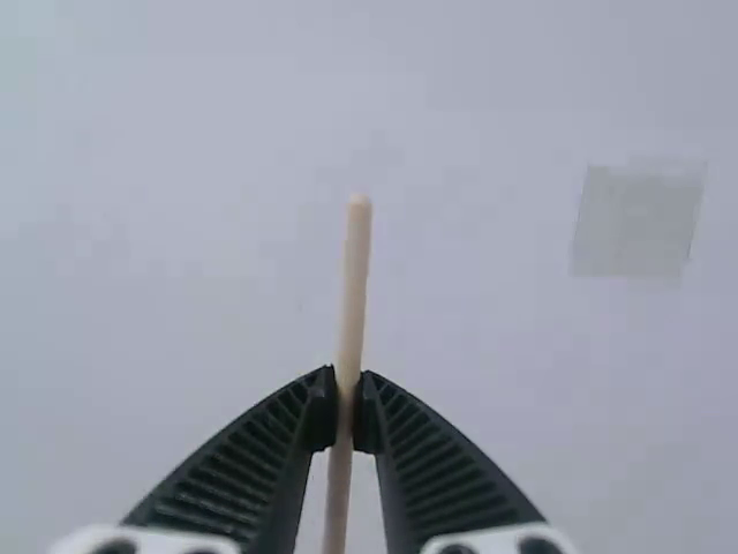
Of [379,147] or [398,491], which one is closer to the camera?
[398,491]

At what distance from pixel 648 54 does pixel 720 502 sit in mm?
256

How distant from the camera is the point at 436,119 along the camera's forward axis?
0.264 meters

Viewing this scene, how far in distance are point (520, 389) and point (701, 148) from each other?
160 millimetres

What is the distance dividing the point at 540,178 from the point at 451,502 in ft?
0.722

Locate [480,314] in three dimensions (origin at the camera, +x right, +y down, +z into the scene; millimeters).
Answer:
(55, 20, 287)

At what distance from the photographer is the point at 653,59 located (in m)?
0.260

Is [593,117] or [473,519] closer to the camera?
[473,519]

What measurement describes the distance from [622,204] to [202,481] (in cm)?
25.8

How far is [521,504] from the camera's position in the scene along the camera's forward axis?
0.082 meters

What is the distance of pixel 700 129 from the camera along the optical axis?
27.0cm

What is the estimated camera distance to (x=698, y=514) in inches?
12.03

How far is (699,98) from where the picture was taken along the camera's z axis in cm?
26.6

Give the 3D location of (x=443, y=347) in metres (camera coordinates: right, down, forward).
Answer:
(0.035, 0.039, 0.290)

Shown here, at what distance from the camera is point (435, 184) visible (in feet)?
0.895

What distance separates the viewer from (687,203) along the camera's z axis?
27.9 cm

